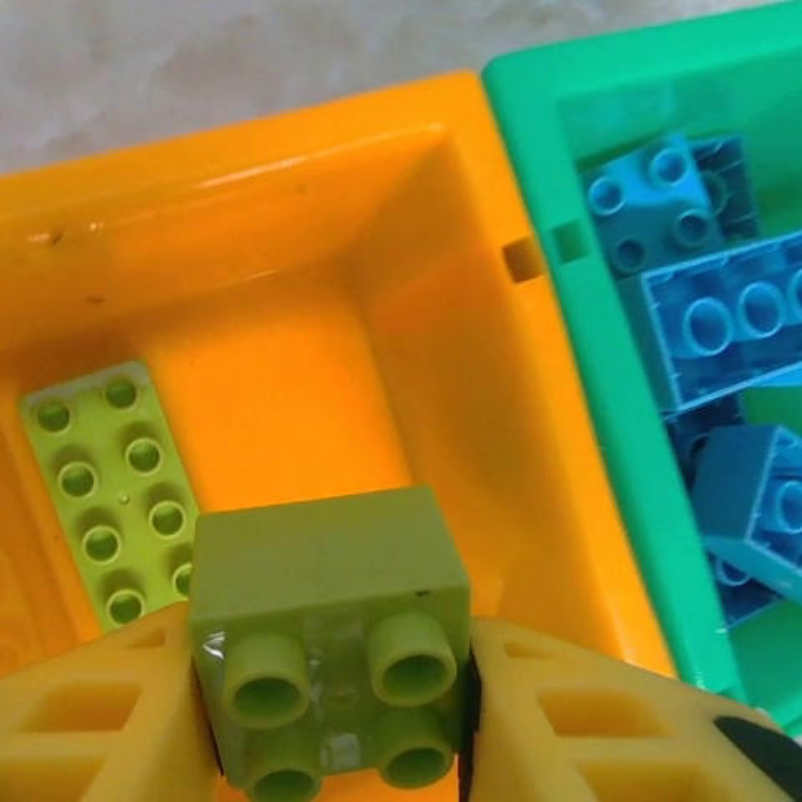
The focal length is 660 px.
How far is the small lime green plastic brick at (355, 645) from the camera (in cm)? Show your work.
Physical span ~ 3.1 cm
Edges: (196, 666), (470, 631)
Span in the image = sqrt((470 - 196)**2 + (666 - 631)**2) = 276 px
Distance = focal length * physical span / span in the image = 660 * 3.1 / 276 = 7.4 cm
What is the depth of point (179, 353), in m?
0.174
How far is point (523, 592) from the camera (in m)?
0.144
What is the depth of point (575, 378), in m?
0.117
